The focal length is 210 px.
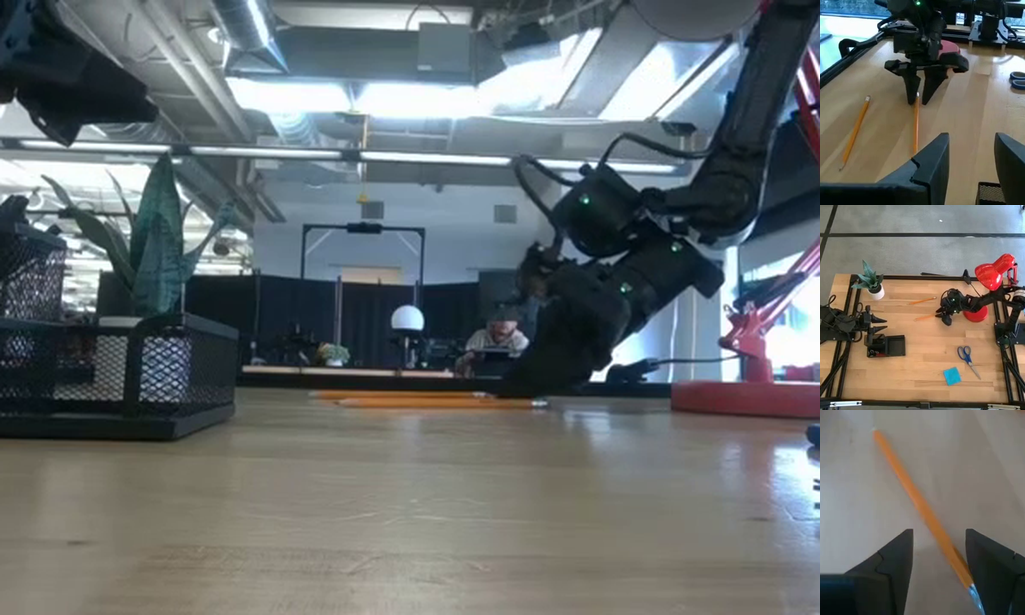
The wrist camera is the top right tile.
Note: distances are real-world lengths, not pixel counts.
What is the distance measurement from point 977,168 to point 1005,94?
0.741 feet

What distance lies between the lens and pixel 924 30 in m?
0.423

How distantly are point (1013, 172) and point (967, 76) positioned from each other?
1.616 ft

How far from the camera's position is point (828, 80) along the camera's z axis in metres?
0.565

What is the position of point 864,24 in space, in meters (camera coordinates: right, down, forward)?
(-0.953, -1.305, 3.679)

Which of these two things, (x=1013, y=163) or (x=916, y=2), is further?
(x=916, y=2)

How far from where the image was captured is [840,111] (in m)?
0.466

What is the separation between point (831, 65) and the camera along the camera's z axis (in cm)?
59.8

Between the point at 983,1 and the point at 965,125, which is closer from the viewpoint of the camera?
the point at 965,125

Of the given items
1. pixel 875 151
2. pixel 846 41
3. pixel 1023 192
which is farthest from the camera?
pixel 846 41

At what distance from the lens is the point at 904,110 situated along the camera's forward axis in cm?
45.4

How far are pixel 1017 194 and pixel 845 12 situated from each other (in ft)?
13.668

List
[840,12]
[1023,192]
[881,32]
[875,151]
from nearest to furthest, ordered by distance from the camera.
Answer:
[1023,192], [875,151], [881,32], [840,12]

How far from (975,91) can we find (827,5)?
3.998 meters

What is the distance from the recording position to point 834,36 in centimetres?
344.9

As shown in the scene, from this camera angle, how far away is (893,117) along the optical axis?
441mm

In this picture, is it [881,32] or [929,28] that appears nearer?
[929,28]

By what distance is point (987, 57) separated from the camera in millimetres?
636

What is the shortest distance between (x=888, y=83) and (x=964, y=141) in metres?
0.263

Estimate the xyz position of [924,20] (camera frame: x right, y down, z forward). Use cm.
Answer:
(0.5, -16.2, 42.1)

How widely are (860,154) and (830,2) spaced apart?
4.011 m

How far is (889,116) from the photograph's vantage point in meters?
0.443

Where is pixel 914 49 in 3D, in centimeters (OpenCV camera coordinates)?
(-1.4, -10.4, 42.3)
